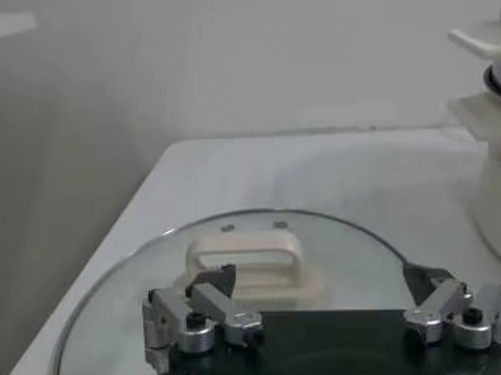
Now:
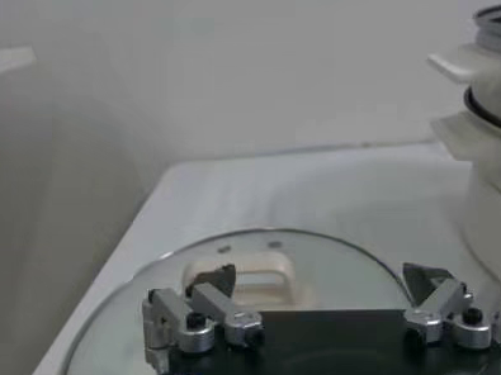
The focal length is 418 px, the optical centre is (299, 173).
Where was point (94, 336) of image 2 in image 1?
[92, 311]
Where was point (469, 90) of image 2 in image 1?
[490, 71]
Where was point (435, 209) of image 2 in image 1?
[445, 195]
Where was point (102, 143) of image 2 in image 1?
[103, 117]
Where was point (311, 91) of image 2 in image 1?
[320, 71]
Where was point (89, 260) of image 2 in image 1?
[88, 236]
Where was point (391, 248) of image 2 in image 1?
[399, 232]
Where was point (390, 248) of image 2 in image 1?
[398, 232]
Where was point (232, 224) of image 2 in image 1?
[236, 203]
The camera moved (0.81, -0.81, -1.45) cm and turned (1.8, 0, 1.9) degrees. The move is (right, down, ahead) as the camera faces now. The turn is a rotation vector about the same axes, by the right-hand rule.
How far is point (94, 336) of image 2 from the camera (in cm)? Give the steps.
Same point in image 1: (92, 311)
Lens distortion: small
Without the rotation = (92, 311) rotated by (-1.8, 0, -1.9) degrees = (95, 333)
Disparity in y = 333 - 336 = -3 px, too small to triangulate
Estimated depth ≈ 34.7 cm
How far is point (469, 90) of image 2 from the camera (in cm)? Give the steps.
Same point in image 1: (490, 71)
Lens distortion: small
Without the rotation = (490, 71) rotated by (-1.8, 0, -1.9) degrees = (485, 79)
Disparity in x = 485 - 469 = 16 px
Pixels from centre = 485 - 299 = 186 px
Depth = (focal length * move right - pixels from centre * move ahead) / disparity = (418 * 0.81 - 186 * (-1.45)) / 16 = (338.58 - (-269.7)) / 16 = 608.28 / 16 = 38.0 cm
